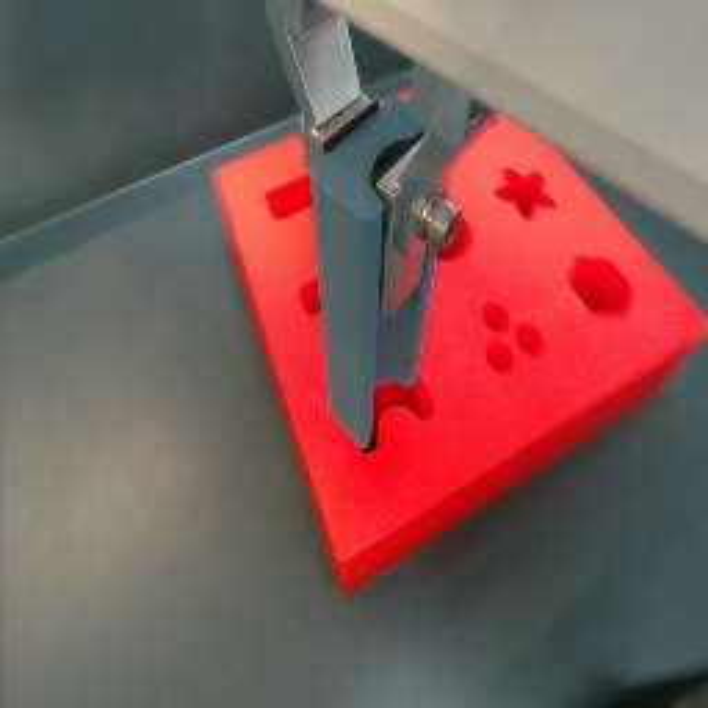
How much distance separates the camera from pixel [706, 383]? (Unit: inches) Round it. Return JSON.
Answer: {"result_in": 11}
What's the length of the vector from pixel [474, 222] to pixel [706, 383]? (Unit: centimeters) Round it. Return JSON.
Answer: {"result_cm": 17}
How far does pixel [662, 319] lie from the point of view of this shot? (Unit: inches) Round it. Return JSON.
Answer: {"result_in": 9}
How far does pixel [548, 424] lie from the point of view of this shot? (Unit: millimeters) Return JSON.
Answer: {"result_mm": 215}
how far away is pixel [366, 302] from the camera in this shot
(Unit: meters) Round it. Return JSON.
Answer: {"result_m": 0.14}
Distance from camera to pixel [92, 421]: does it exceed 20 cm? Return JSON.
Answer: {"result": true}
